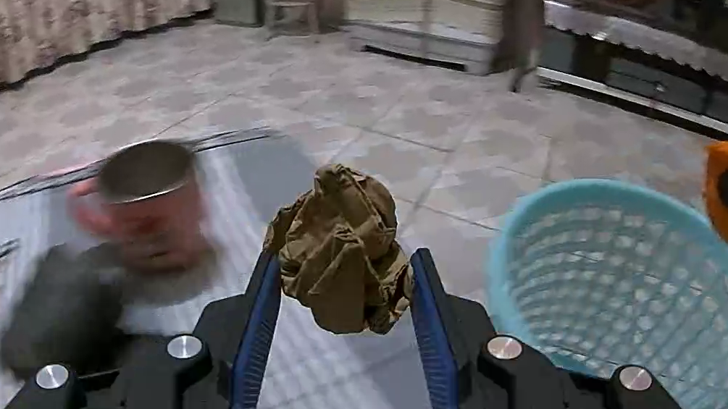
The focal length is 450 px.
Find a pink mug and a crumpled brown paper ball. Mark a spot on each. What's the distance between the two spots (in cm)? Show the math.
Pink mug: pixel (147, 200), depth ≈ 24.2 cm
Crumpled brown paper ball: pixel (340, 247), depth ≈ 11.1 cm
Offset across the image ≈ 11.3 cm
Depth offset = 24.2 − 11.1 = 13.1 cm
Straight-line distance = √(offset across the image² + depth offset²) = √(11.3² + 13.1²) = 17.3 cm
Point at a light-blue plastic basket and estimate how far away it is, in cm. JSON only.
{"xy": [632, 294], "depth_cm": 36.0}
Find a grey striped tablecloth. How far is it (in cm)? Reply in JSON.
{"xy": [328, 389], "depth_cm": 21.2}
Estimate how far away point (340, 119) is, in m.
1.556
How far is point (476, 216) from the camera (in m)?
1.108
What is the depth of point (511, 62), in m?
2.067
